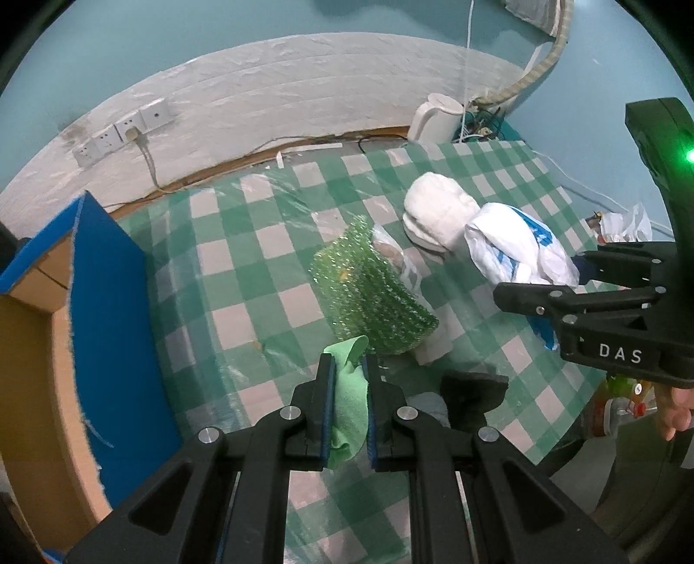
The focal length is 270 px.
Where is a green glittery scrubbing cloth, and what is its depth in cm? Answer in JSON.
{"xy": [367, 300], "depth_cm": 19.7}
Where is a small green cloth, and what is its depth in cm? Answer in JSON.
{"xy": [350, 416], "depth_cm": 9.6}
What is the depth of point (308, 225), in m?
0.26
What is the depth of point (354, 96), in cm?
66.4
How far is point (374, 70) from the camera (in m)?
0.58
